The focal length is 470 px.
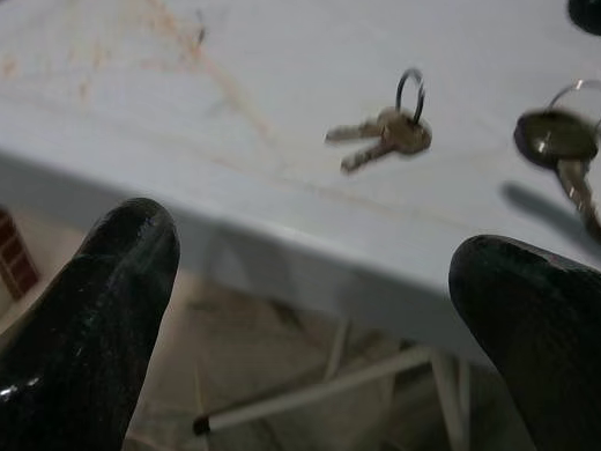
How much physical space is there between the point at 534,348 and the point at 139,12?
0.893ft

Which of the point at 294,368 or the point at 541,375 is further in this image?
the point at 294,368

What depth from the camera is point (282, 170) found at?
0.193m

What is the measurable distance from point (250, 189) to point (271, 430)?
72.7 cm

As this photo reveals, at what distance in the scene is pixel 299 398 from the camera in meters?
0.767

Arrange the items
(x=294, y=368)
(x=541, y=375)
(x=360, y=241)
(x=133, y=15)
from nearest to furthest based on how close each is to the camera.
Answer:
1. (x=541, y=375)
2. (x=360, y=241)
3. (x=133, y=15)
4. (x=294, y=368)

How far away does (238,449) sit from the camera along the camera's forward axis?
79.1 cm

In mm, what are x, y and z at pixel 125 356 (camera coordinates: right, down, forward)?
(-27, 21, 73)

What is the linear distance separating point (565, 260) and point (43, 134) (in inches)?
7.50

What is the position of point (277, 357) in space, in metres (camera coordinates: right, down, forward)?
(-0.043, 0.244, 0.867)

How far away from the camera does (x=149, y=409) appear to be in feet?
2.619

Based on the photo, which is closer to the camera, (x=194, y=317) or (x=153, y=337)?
(x=153, y=337)

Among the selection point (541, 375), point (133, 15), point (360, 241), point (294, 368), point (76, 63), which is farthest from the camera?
point (294, 368)

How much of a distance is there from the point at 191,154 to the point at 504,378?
14.6 cm

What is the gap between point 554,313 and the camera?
7.2 centimetres

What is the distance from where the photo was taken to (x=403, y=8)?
31.9 centimetres

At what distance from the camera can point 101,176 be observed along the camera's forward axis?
0.584 feet

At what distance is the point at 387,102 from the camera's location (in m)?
0.237

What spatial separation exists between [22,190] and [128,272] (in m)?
0.151

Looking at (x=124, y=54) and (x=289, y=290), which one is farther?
(x=124, y=54)

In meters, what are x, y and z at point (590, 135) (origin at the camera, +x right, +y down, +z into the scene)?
(0.134, -0.042, 0.219)

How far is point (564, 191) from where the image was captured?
0.683 feet

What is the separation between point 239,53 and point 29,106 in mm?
108
